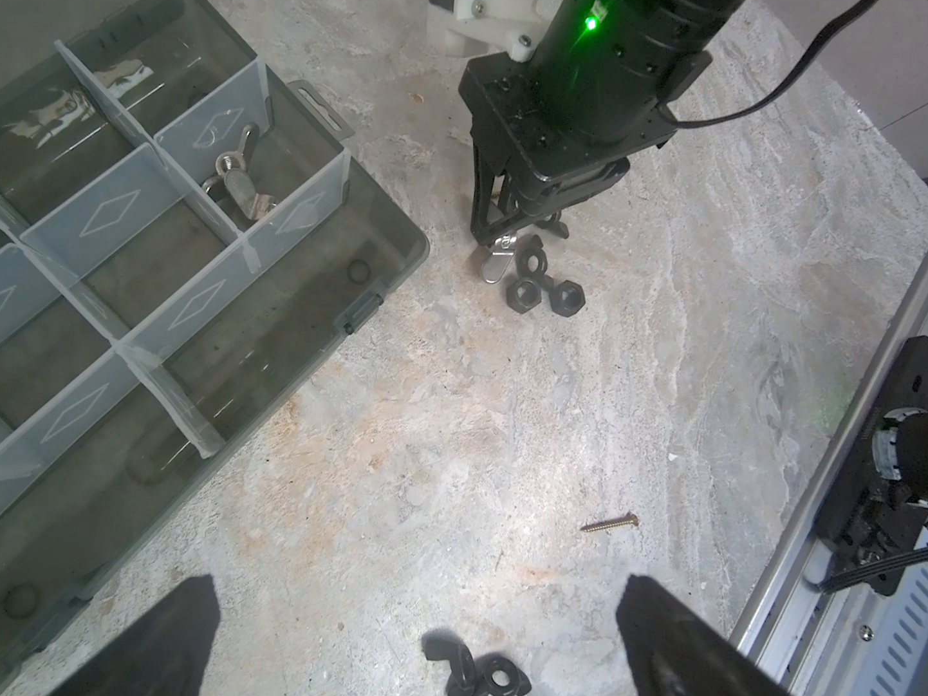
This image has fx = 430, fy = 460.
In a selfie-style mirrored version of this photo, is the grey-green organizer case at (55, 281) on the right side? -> yes
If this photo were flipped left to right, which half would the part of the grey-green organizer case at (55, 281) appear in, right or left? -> right
